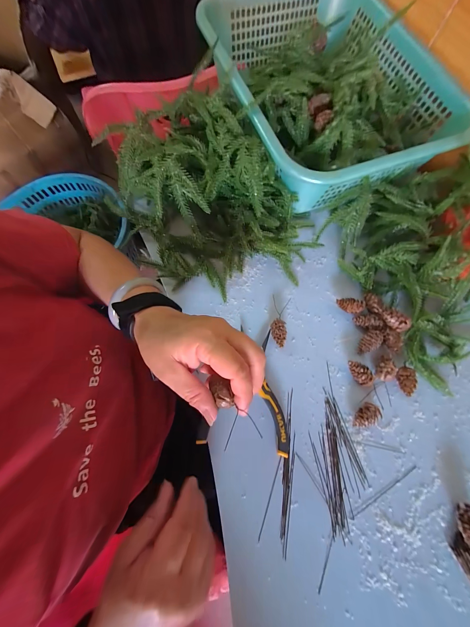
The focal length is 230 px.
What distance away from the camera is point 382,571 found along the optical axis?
0.239m

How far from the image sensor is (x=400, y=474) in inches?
10.55

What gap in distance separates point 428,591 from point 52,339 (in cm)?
45.7

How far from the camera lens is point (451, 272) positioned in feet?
0.909

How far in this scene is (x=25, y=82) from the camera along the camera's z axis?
79.5cm

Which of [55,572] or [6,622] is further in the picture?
[55,572]

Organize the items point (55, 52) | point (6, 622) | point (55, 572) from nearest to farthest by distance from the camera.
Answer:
point (6, 622), point (55, 572), point (55, 52)

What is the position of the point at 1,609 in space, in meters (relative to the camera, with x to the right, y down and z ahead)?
(-0.154, 0.195, 0.151)

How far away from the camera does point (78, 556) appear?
0.202m

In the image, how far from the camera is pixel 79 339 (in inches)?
9.98

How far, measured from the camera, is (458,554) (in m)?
0.238

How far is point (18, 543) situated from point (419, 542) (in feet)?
1.232

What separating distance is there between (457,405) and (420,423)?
56 mm

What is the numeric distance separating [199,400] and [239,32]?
0.588 m

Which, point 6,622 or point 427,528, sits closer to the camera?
point 6,622

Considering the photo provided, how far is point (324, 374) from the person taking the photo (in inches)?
11.94

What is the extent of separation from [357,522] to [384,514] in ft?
0.105

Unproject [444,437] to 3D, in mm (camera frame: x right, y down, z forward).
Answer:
(257, 153, 280)

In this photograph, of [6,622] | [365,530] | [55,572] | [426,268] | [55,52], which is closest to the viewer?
[6,622]

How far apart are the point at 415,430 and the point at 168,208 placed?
457 mm

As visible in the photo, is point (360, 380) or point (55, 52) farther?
point (55, 52)

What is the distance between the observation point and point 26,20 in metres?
0.602

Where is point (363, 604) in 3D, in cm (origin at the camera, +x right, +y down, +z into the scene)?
(12.9, 29.1, 22.9)
